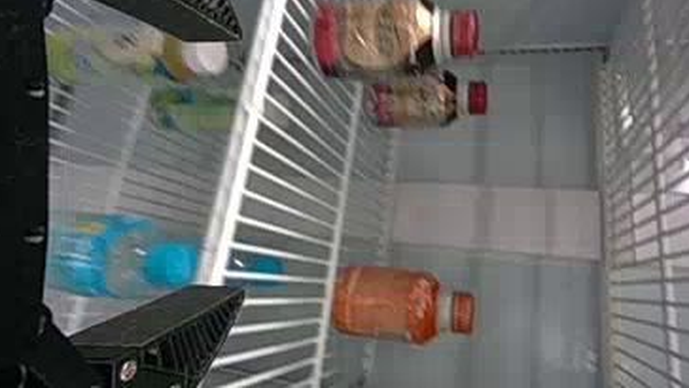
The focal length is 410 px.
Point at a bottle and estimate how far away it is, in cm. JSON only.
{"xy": [392, 303], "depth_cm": 36.4}
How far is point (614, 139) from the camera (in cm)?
48.9
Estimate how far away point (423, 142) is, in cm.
59.3
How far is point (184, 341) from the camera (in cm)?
13.7
